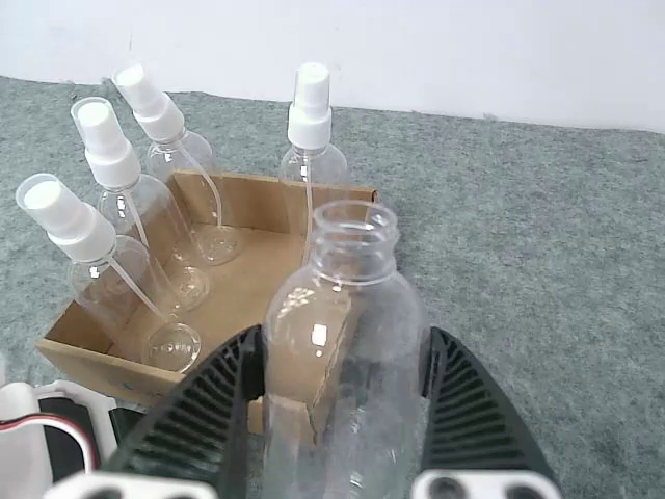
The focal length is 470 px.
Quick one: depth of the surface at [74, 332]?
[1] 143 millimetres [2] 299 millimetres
2
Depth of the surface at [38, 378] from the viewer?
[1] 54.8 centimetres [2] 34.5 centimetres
2
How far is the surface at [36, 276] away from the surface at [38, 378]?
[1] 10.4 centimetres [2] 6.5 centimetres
1
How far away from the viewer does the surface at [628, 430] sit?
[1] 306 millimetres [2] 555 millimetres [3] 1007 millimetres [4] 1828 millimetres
1
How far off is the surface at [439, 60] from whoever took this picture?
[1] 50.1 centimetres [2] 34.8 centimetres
1
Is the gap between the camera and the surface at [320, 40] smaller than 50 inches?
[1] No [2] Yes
2
